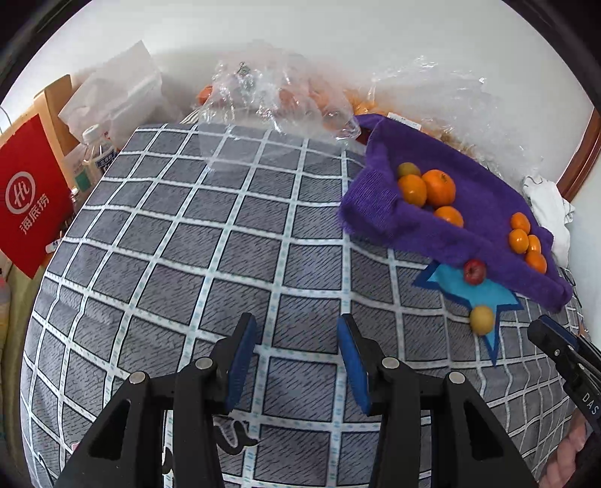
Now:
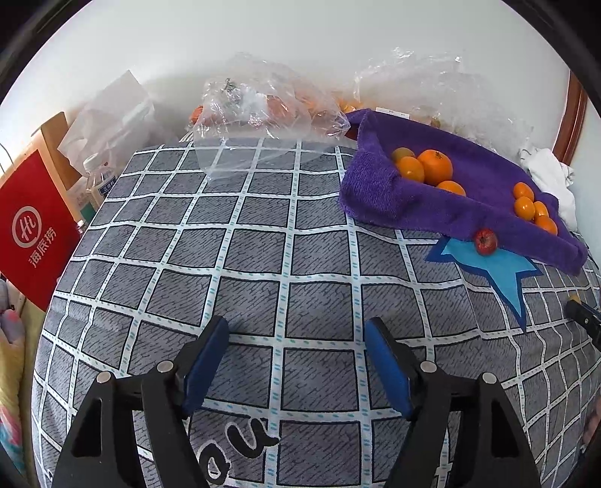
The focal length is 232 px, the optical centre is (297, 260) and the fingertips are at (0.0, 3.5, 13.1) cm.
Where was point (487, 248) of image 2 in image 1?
[473, 279]
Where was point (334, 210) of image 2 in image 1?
[332, 221]
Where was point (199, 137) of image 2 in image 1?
[204, 122]
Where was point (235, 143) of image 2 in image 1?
[240, 133]
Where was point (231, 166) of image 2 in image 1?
[233, 158]
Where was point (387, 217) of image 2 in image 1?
[382, 237]
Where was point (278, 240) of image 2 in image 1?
[273, 247]
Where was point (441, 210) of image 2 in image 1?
[436, 237]
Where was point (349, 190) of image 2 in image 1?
[350, 205]
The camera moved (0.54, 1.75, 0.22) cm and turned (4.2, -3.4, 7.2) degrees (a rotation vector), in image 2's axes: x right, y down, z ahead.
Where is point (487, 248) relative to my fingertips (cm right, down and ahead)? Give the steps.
Same point in image 1: (473, 279)
Lens distortion: too large to triangulate
Depth by eye ≈ 14.6 cm
Right of the camera ≈ 16.0 cm
Down from the camera ≈ -1.0 cm
Offset = (right, down, depth) − fingertips = (16.0, -1.0, 14.6) − (0.0, 3.5, 13.1) = (16.0, -4.5, 1.5) cm
Between the fingers? no
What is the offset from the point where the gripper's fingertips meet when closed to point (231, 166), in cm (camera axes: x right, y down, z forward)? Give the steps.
Same point in image 1: (233, 158)
Lens distortion: significant, but it mostly cancels in the depth
Without the rotation = (233, 158) rotated by (-4.2, 3.4, -7.2) degrees = (238, 187)
Disparity in y = 187 − 166 = 21 px
Pixels from centre = 187 − 260 = -73 px
Depth = (focal length × move down − pixels from centre × move ahead) / disparity = (232 × 1.75 − (-73) × 0.22) / 21 = (406 − (-16.06)) / 21 = 422.06 / 21 = 20.1 cm
Right of the camera ≈ -6.3 cm
Down from the camera ≈ -8.9 cm
Offset = (right, down, depth) − fingertips = (-6.3, -8.9, 20.1) − (0.0, 3.5, 13.1) = (-6.3, -12.4, 7.0) cm
Between the fingers? no
